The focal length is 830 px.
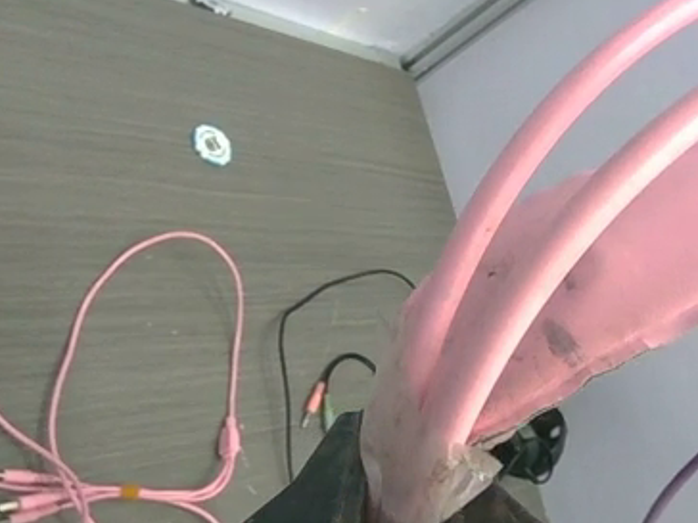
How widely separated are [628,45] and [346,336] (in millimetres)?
684

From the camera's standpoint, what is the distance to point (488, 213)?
0.355 ft

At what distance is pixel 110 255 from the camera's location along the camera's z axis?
64.9 cm

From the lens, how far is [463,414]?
96 mm

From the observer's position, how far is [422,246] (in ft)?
3.032

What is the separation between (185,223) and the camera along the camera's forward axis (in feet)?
2.335

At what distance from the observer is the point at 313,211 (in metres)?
0.827

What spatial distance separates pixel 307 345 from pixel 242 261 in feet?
0.309

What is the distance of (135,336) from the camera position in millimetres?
634

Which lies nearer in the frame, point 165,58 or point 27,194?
point 27,194

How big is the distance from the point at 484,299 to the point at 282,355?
62.8cm

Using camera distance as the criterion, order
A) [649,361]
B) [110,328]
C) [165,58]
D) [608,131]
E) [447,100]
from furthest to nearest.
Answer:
[447,100] > [608,131] > [649,361] > [165,58] > [110,328]

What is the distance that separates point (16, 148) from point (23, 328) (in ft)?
0.466

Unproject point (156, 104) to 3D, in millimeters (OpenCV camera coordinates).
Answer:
(-165, -134, 747)

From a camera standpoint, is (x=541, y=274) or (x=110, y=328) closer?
(x=541, y=274)

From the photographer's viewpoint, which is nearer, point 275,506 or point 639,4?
point 275,506

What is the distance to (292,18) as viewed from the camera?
935mm

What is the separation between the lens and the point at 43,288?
0.601 metres

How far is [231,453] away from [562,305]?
56.3 cm

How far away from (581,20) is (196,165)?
46.3 centimetres

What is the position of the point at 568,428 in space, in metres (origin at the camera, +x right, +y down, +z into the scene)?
(0.245, 0.186, 0.897)

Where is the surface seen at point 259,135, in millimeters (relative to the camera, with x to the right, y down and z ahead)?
(-84, -120, 818)

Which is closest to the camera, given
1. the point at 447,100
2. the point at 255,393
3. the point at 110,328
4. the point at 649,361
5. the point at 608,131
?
the point at 110,328
